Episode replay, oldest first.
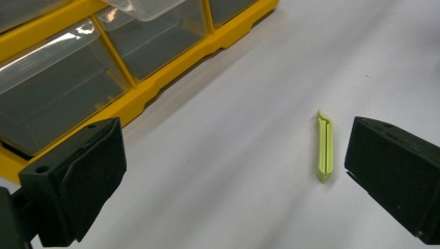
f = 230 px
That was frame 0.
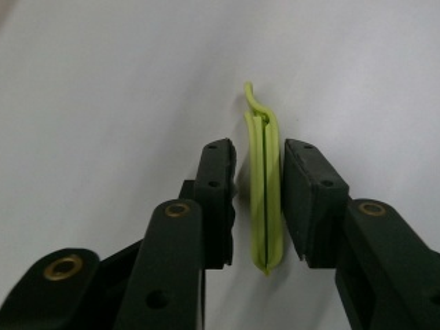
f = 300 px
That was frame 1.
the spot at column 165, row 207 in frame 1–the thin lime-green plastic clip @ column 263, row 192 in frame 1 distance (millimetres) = 37
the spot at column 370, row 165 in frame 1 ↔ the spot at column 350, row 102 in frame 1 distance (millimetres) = 26
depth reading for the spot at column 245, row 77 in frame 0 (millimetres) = 268
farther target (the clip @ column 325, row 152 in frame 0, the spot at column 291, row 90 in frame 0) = spot at column 291, row 90 in frame 0
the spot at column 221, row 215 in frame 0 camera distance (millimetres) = 173
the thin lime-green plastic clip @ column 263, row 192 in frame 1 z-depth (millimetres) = 95
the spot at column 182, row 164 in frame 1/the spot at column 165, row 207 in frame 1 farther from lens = spot at column 182, row 164 in frame 1
